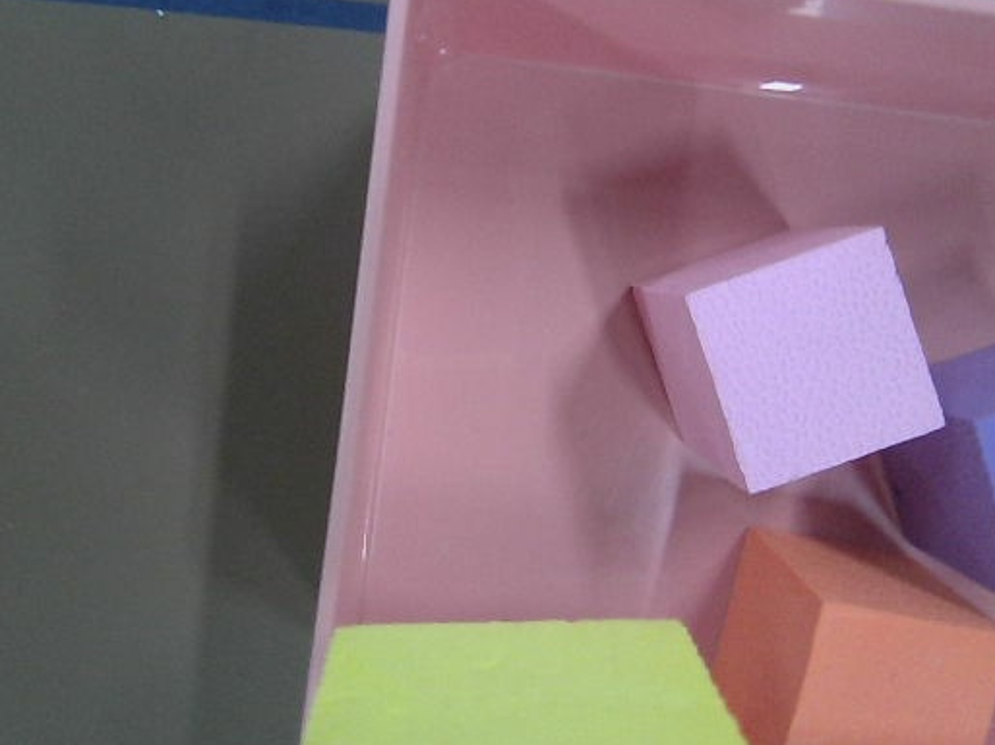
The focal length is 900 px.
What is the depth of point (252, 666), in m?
0.325
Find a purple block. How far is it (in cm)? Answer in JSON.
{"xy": [980, 486], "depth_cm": 27.0}
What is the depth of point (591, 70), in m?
0.311
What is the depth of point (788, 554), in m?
0.304
